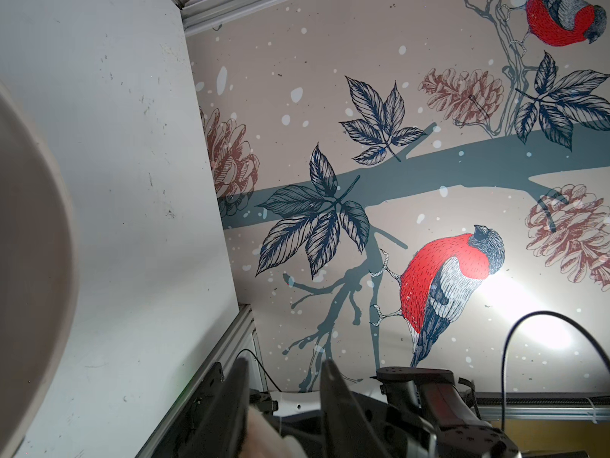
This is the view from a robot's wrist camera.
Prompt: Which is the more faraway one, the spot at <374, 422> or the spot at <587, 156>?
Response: The spot at <587, 156> is further away.

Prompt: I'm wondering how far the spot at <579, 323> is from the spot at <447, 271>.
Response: About 0.300 meters apart.

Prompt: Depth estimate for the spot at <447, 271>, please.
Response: Looks like 0.665 meters.

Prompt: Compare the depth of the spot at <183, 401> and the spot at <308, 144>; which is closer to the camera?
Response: Looks like the spot at <183, 401>.

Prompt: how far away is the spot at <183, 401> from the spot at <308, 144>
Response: About 0.568 meters, straight-line.

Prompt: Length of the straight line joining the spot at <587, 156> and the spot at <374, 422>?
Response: Best guess: 0.740 meters.

